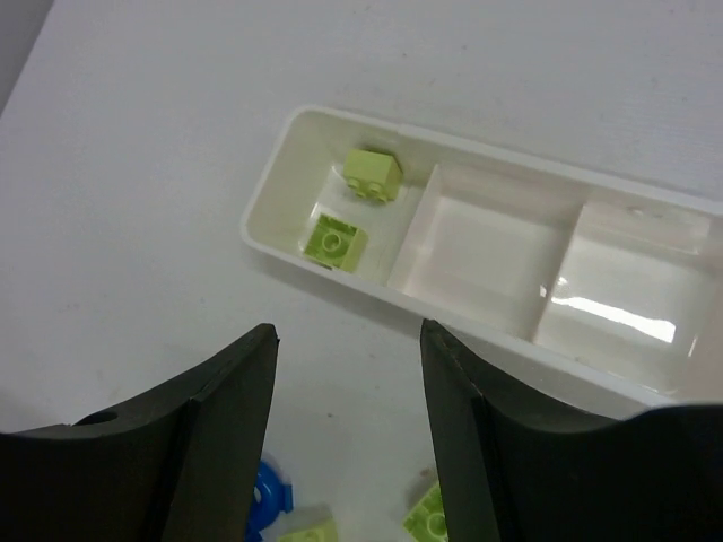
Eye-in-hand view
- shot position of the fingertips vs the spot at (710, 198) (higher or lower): Lower
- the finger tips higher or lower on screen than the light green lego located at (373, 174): Lower
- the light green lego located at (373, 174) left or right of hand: Right
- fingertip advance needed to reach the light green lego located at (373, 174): 0.153 meters
